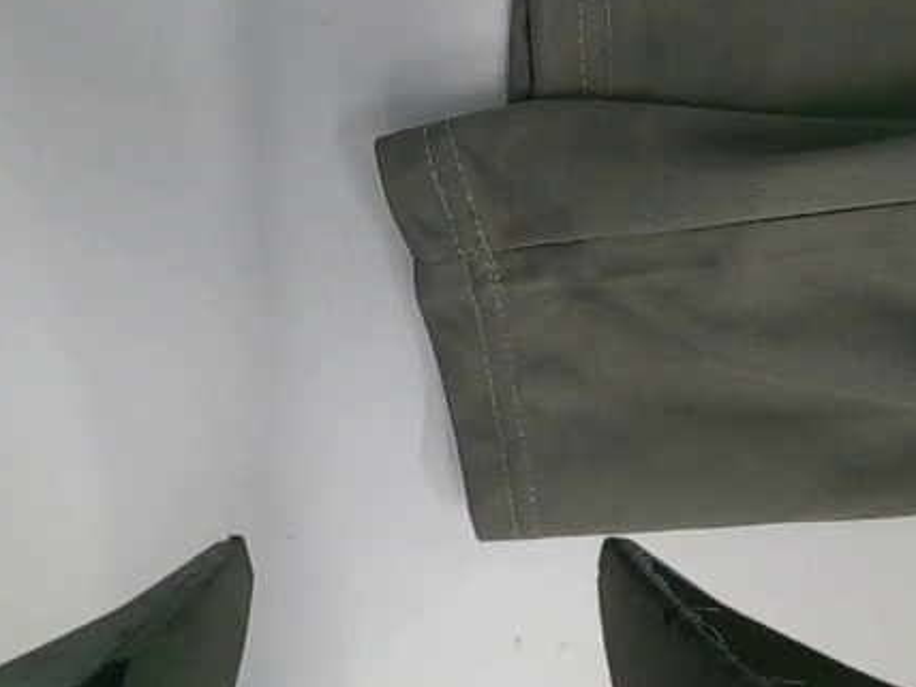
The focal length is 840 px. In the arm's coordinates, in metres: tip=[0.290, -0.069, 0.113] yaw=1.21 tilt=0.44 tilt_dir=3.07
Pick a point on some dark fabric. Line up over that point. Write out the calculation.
Dark fabric: at (788, 283)
Where the gripper would land: (469, 376)
Offset right in the picture ≈ 0.081 m
Offset up in the picture ≈ 0.028 m
Picture right, in the arm's axes = (cos(yaw), sin(yaw)) = (cos(1.21), sin(1.21)) = (0.353, 0.936)
Picture up, in the arm's axes = (-sin(yaw), cos(yaw)) = (-0.936, 0.353)
Move = offset right × picture right + offset up × picture up = 0.081 × (0.353, 0.936) + 0.028 × (-0.936, 0.353) = (0.002, 0.086) m
Goal = tip + move = (0.290, -0.069) + (0.002, 0.086) = (0.292, 0.017) m
Distance to move = √(0.002² + 0.086²) = 0.086 m
Lined up already (within 0.02 m)? 0.086 ≥ 0.02, so no
